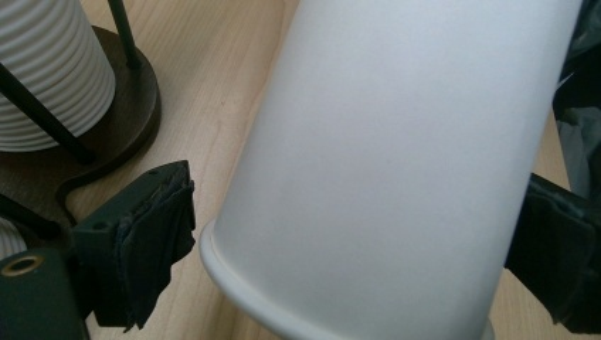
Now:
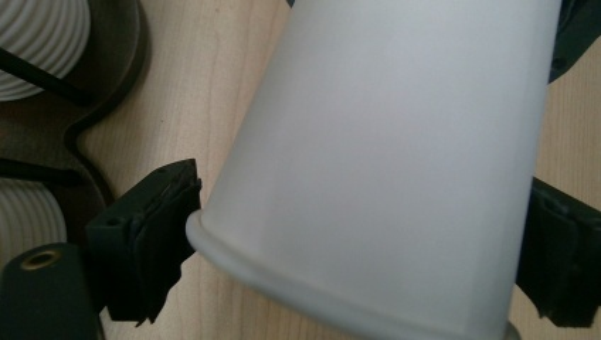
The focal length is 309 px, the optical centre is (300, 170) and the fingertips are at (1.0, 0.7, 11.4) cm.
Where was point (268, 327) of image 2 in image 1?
out of view
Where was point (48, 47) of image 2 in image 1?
[76, 108]
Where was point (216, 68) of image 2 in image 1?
[213, 148]
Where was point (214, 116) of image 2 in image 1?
[205, 189]
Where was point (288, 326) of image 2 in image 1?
out of view
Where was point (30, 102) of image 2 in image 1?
[36, 156]
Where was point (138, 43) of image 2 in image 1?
[149, 119]
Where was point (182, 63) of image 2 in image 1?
[184, 140]
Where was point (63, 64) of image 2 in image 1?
[80, 125]
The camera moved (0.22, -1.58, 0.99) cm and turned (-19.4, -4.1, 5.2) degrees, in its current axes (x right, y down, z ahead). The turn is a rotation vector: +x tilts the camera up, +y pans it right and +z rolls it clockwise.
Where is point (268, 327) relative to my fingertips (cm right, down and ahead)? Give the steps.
Match in image 1: out of view, so can't triangulate
Depth ≈ 15.2 cm
Right of the camera = (x − centre x) × depth / focal length = (268 − 300) × 15.2 / 309 = -1.6 cm
Down from the camera = (y − centre y) × depth / focal length = (327 − 170) × 15.2 / 309 = 7.7 cm
Offset = (right, down, depth) − fingertips = (-1.6, 7.7, 15.2) − (1.0, 0.7, 11.4) = (-2.6, 7.0, 3.8) cm
Between the fingers? no
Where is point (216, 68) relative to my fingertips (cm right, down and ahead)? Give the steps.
Match in image 1: (213, 148)
Lens distortion: small
Corrected for the turn = (213, 148) rotated by (19.4, 4.1, -5.2) degrees = (224, 45)
Disparity in y = 45 − 68 = -23 px
Pixels from centre = 45 − 170 = -125 px
Depth = (focal length × move down − pixels from centre × move ahead) / disparity = (309 × (-1.58) − (-125) × 0.99) / (-23) = (-488.22 − (-123.75)) / (-23) = -364.47 / (-23) = 15.8 cm
Right of the camera = (x − centre x) × depth / focal length = (216 − 300) × 15.8 / 309 = -4.3 cm
Down from the camera = (y − centre y) × depth / focal length = (68 − 170) × 15.8 / 309 = -5.2 cm
Offset = (right, down, depth) − fingertips = (-4.3, -5.2, 15.8) − (1.0, 0.7, 11.4) = (-5.3, -5.9, 4.4) cm
Between the fingers? no
